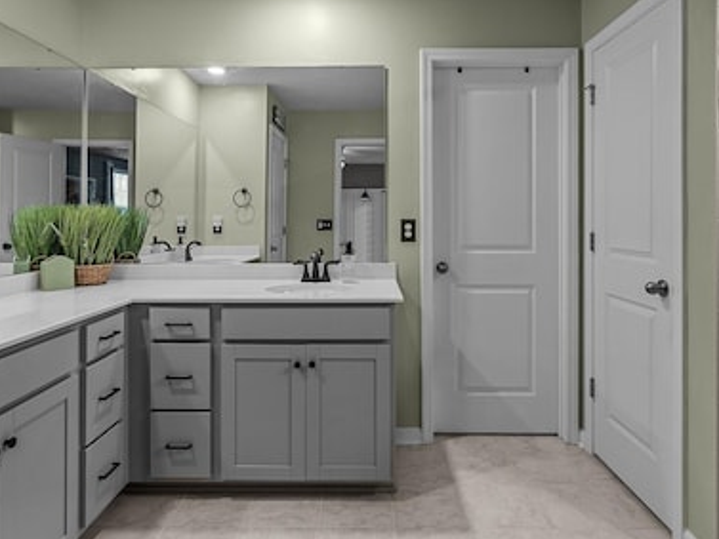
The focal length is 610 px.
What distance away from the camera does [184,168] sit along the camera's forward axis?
325 centimetres

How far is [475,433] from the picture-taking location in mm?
3430

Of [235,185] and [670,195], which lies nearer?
[670,195]

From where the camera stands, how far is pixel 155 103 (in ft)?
10.5

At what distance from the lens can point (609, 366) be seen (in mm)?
2957

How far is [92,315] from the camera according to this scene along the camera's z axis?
87.6 inches

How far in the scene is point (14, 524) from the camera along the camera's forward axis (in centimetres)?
177

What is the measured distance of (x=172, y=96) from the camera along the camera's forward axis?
321 cm

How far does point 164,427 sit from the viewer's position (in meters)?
2.67

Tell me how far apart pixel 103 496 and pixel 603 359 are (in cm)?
228

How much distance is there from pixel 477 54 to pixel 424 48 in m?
0.28

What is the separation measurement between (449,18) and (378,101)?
582 millimetres

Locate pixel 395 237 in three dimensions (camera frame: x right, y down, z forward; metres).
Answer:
(0.19, -0.18, 3.28)

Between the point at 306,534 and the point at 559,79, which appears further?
the point at 559,79

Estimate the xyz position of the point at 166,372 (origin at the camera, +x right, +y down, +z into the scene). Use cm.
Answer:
(-82, 43, 266)

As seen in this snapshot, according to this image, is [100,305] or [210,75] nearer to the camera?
[100,305]

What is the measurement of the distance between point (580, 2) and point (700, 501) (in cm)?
241

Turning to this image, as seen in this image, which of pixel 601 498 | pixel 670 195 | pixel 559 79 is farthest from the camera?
pixel 559 79

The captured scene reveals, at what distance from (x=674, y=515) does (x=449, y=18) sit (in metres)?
2.49

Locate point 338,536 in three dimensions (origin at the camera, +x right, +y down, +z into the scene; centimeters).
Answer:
(-8, 100, 240)

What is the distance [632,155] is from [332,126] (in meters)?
1.50

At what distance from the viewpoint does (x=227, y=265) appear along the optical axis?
331 centimetres

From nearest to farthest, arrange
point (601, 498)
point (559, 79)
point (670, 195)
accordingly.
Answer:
1. point (670, 195)
2. point (601, 498)
3. point (559, 79)
